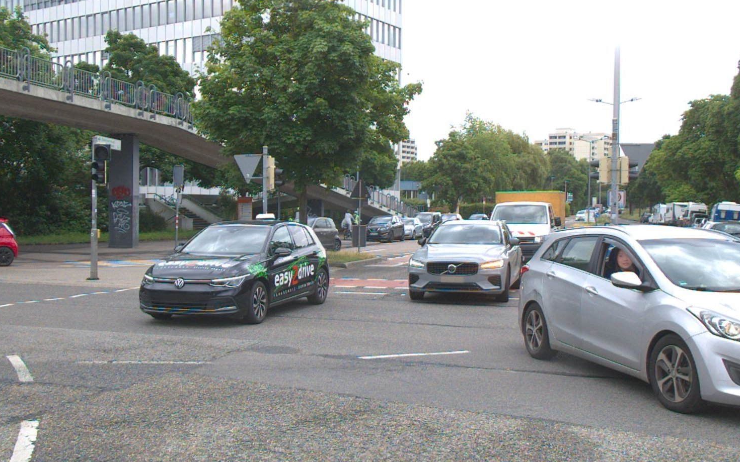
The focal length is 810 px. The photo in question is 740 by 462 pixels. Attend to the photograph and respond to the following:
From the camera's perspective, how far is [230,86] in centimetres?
2445

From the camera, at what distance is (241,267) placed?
1167 cm

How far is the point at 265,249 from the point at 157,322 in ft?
6.60

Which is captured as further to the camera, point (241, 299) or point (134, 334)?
point (241, 299)

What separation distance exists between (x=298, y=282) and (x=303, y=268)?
0.34 meters

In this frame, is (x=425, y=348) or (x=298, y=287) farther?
(x=298, y=287)

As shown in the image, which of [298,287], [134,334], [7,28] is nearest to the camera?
[134,334]

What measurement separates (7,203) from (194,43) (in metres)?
41.8

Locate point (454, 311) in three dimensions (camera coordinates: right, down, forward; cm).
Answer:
(140, 126, 1343)

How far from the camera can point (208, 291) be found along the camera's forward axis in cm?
1151

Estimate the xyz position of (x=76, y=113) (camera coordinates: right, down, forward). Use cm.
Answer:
(-1088, -415, 2976)

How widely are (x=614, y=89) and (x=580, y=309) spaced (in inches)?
646

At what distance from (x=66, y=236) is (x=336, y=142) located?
69.8ft

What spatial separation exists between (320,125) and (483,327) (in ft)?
45.6

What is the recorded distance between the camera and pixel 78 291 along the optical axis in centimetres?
1694

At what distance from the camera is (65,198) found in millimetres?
42052

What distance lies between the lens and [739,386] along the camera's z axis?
6.22 m

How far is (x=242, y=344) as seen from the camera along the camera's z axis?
9.88 metres

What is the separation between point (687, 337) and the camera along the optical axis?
659 centimetres

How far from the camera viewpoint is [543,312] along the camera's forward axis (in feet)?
30.1

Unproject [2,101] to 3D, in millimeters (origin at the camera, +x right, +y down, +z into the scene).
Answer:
(-12085, -4061, 26363)

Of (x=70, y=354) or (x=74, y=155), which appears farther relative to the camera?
(x=74, y=155)

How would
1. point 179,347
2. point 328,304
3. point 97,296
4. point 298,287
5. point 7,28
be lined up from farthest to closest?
point 7,28 > point 97,296 > point 328,304 > point 298,287 > point 179,347
